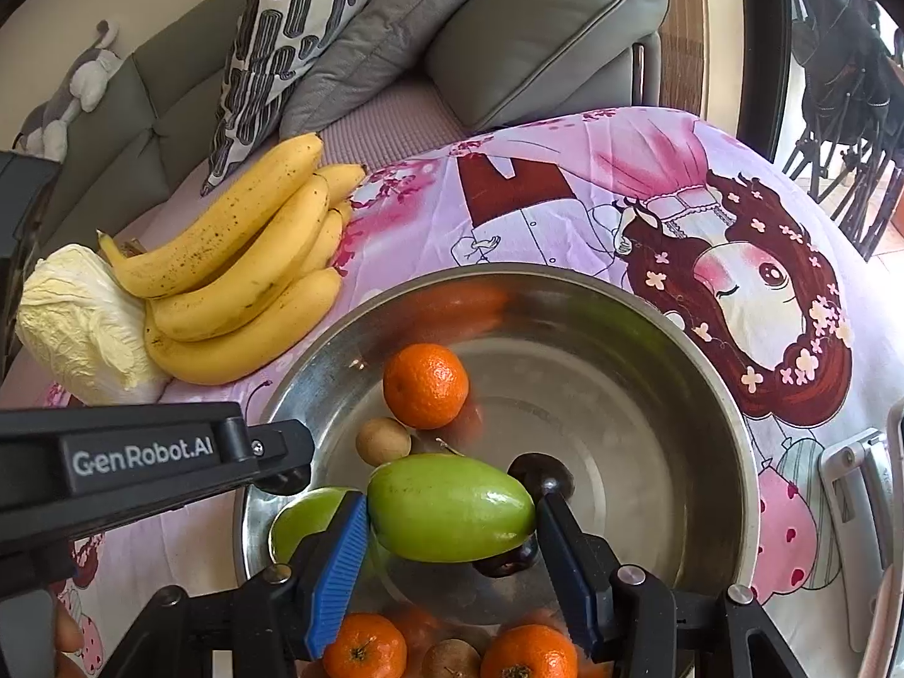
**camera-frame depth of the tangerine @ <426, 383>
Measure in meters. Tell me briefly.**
The tangerine @ <426, 383> is at a depth of 0.169 m.

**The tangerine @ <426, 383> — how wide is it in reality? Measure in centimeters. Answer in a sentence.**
The real-world width of the tangerine @ <426, 383> is close to 4.0 cm.

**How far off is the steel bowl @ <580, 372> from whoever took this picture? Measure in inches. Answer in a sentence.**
Relative to the camera, the steel bowl @ <580, 372> sits at a depth of 7.2 in.

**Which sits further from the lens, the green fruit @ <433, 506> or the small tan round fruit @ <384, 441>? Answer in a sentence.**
Seen from the camera, of the small tan round fruit @ <384, 441> and the green fruit @ <433, 506> the further one is the small tan round fruit.

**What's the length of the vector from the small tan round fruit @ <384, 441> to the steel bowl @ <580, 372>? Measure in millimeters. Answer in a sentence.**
The actual distance between the small tan round fruit @ <384, 441> and the steel bowl @ <580, 372> is close to 101 mm.

